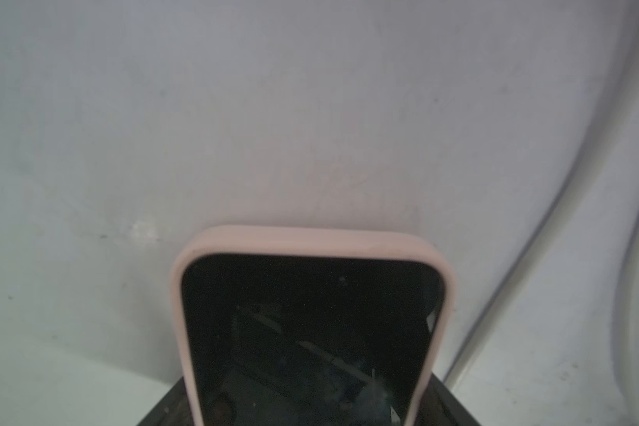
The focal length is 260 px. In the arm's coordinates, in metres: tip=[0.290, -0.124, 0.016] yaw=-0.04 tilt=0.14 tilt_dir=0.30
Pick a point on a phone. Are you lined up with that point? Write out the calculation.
Phone: pixel (310, 314)
Spot straight below the gripper: (290, 380)
Error right in the picture ≈ 0.005 m
Error up in the picture ≈ 0.035 m
Picture right, in the arm's axes = (cos(yaw), sin(yaw)) = (cos(-0.04), sin(-0.04)) = (0.999, -0.040)
Picture up, in the arm's axes = (-sin(yaw), cos(yaw)) = (0.040, 0.999)
Move = error right × picture right + error up × picture up = 0.005 × (0.999, -0.040) + 0.035 × (0.040, 0.999) = (0.006, 0.035) m
Target = tip + move = (0.290, -0.124) + (0.006, 0.035) = (0.296, -0.089) m
Length of the move = √(0.006² + 0.035²) = 0.036 m
Lined up (within 0.02 m)? 0.036 ≥ 0.02, so no
